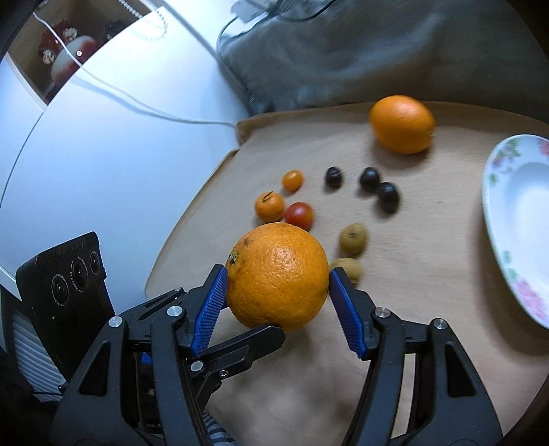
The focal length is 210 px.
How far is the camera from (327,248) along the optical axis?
0.199m

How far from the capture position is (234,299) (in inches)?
4.36

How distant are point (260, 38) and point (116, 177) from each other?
34.5 cm

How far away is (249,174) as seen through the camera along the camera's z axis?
1.161ft

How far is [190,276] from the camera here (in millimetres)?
293

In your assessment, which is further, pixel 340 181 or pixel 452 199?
pixel 340 181

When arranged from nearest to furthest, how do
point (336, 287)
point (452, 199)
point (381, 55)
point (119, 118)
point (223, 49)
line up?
point (336, 287) < point (452, 199) < point (381, 55) < point (119, 118) < point (223, 49)

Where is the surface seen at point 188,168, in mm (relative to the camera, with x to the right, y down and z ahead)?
(-173, -95, 387)

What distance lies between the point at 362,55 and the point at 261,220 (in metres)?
0.255

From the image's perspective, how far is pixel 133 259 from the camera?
13.58 inches

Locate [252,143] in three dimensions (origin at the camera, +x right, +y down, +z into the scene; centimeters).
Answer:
(-4.8, -14.9, 41.3)

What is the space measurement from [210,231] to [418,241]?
285 mm

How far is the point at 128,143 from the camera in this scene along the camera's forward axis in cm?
29.4

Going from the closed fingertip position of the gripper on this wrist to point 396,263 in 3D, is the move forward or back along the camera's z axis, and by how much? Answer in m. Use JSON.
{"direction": "forward", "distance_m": 0.022}

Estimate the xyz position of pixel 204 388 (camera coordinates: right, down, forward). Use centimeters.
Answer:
(-3.3, 7.9, 6.9)

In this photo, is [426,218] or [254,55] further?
[254,55]

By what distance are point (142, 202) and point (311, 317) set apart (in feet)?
1.191

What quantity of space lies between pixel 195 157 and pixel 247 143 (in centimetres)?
11.4

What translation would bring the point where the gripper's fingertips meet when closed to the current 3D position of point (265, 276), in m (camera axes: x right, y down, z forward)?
(-0.007, -0.006, -0.025)

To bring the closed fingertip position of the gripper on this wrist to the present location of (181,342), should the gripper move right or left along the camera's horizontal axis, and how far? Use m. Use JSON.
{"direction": "left", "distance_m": 0.035}

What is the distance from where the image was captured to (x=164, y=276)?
0.334m

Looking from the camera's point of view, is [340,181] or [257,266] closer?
[257,266]

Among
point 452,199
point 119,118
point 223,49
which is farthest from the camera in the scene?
point 223,49

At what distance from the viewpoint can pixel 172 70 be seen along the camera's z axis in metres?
0.300

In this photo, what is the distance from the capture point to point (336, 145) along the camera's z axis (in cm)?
27.0

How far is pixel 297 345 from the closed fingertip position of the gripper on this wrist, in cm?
8.1

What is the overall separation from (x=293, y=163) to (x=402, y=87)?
190 mm
